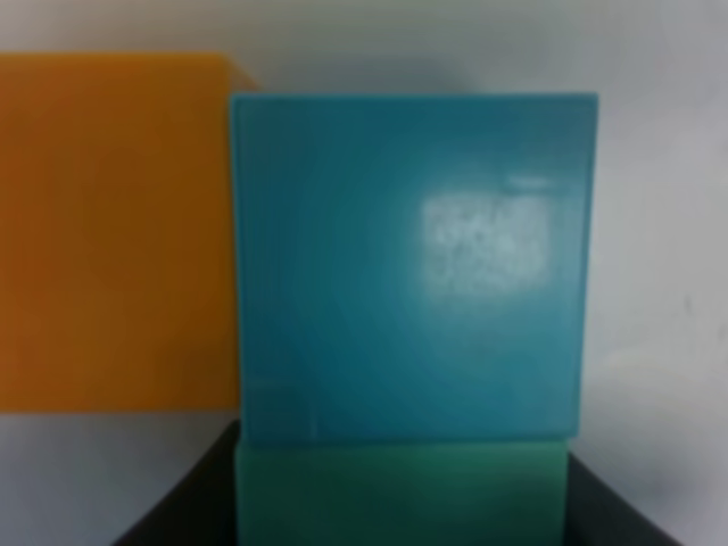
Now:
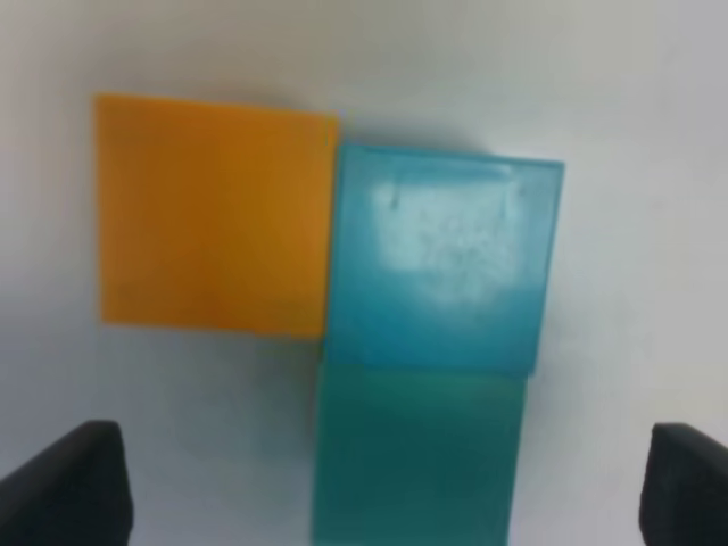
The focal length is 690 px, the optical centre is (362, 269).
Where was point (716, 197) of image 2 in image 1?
out of view
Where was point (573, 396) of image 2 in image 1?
[628, 416]
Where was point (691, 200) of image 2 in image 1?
out of view
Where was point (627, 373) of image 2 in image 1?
[695, 382]
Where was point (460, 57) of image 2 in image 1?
out of view
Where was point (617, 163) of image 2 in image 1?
[664, 109]
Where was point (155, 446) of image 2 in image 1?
[104, 517]
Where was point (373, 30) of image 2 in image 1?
out of view
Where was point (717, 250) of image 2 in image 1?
out of view
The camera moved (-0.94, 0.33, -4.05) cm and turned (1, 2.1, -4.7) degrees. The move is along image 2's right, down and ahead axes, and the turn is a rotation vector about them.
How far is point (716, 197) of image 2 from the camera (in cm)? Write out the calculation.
Match in image 1: out of view, so can't triangulate
Estimated depth ~ 18.0 cm
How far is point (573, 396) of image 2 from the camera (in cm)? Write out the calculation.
Match in image 1: (628, 416)
Lens distortion: small
With the camera's turn undone = (628, 416) rotated by (-1, -2.1, 4.7) degrees = (587, 447)
Disparity in y = 447 - 396 = 51 px
Pixels from centre = 447 - 269 = 178 px
Depth = (focal length * move down - pixels from centre * move ahead) / disparity = (690 * 0.33 - 178 * (-4.05)) / 51 = (227.7 - (-720.9)) / 51 = 948.6 / 51 = 18.6 cm
